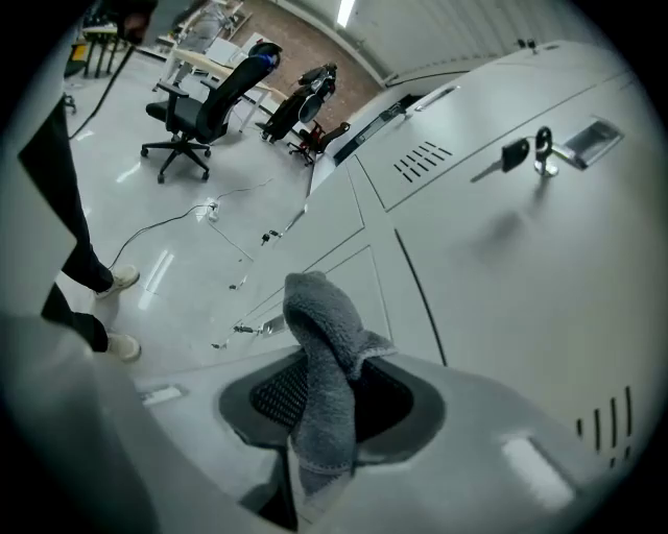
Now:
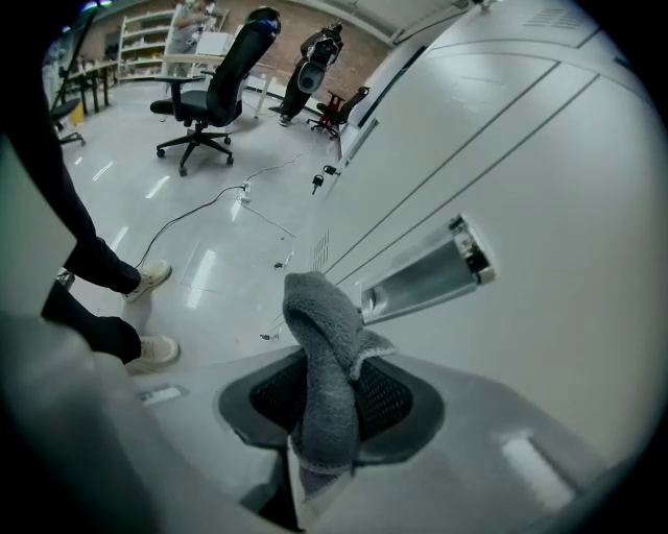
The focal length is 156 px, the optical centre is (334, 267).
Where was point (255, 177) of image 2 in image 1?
[225, 197]
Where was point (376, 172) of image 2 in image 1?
[285, 259]
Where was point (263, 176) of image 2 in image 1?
[233, 197]
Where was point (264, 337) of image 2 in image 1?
[215, 346]
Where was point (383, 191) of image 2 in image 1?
[281, 275]
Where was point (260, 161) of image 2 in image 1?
[233, 180]
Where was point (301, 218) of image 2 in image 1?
[260, 243]
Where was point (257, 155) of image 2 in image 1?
[232, 174]
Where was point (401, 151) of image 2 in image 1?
[294, 255]
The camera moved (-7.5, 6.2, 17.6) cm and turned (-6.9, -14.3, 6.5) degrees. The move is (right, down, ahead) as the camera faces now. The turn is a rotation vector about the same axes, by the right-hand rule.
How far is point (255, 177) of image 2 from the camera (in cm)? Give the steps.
In image 1: (225, 197)
Lens distortion: too large to triangulate
Depth by eye ≈ 104.3 cm
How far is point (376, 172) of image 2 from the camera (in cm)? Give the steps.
In image 1: (285, 259)
Lens distortion: too large to triangulate
Depth by eye ≈ 16.5 cm
